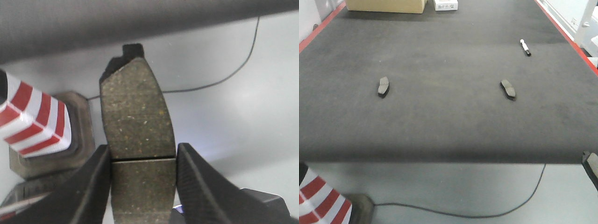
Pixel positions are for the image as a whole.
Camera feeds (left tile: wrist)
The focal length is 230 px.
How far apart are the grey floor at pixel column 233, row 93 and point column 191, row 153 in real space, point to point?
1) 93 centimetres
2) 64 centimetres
1)
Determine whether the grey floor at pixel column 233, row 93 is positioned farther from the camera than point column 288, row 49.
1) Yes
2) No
2)
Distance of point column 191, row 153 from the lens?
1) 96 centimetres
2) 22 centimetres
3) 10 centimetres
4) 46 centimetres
3)
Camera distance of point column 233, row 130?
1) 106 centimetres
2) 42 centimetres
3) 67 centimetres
1)
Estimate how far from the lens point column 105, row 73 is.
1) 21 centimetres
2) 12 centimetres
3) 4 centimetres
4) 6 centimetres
2)
